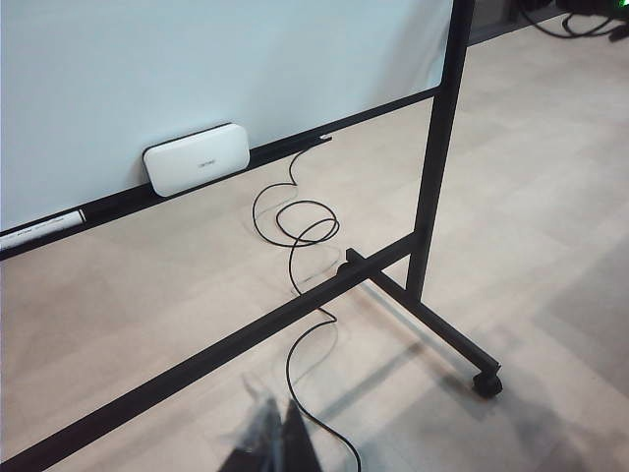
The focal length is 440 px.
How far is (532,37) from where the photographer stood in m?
3.220

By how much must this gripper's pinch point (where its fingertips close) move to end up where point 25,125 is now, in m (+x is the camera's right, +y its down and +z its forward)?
(-0.283, -0.148, 0.344)

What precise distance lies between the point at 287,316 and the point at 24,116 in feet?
1.773

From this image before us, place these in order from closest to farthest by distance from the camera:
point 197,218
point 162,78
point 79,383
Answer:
point 162,78, point 79,383, point 197,218

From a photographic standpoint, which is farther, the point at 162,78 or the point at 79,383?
the point at 79,383

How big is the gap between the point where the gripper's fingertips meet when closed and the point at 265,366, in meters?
1.103

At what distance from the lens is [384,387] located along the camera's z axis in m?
1.091

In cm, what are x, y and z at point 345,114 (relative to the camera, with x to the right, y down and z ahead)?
(3.5, -19.0, 69.1)

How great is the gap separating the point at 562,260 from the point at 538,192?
1.272 ft

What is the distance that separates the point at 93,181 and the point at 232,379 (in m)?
0.747

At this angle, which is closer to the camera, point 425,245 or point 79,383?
point 425,245

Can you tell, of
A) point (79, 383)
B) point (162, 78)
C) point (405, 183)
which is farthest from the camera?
point (405, 183)

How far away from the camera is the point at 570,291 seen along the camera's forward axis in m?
1.322

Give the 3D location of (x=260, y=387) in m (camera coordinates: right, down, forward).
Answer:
(-0.153, 0.371, 1.101)

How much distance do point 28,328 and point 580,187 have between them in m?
1.949

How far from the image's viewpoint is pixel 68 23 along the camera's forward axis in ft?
1.376

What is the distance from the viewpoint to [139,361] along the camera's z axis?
1.175 metres

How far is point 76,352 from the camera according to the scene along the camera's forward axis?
3.948 feet

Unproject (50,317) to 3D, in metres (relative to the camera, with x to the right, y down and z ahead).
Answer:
(-0.790, 0.232, 1.302)

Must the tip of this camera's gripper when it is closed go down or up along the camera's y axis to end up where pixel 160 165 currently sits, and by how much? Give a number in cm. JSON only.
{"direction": "up", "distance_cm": 12.2}

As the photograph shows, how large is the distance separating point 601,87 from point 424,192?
2151 millimetres

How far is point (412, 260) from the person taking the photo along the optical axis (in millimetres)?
1099

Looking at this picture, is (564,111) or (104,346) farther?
(564,111)

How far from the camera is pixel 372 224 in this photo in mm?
1599

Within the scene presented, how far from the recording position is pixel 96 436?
27.48 inches

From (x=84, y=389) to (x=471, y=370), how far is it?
96.6 centimetres

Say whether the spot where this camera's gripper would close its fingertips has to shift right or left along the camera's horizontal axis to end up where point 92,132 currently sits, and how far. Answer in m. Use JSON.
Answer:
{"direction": "left", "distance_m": 0.237}
